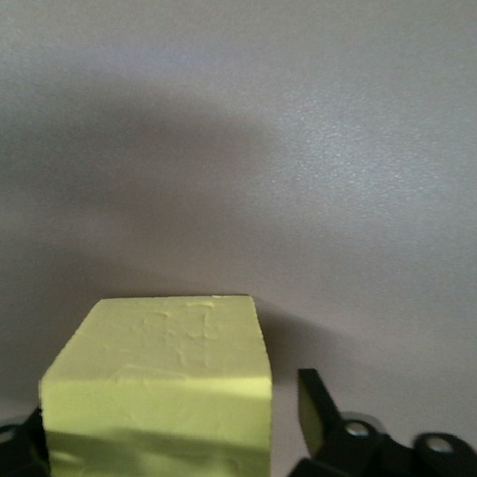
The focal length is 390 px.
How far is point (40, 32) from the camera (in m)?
0.137
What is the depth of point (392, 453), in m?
0.103
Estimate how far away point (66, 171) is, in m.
0.148
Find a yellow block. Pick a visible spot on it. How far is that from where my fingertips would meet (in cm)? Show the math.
Where the fingertips would meet: at (193, 378), depth ~ 16.4 cm
Yellow block: at (157, 390), depth ~ 9.9 cm
Forward = object depth - fingertip depth = 9.9 - 16.4 = -6.5 cm
Right of the fingertips ~ -0.5 cm
Down from the fingertips ~ -2.0 cm
Total distance = sqrt(forward**2 + right**2 + down**2) = sqrt((-6.5)**2 + (-0.5)**2 + (-2.0)**2) = 6.8 cm
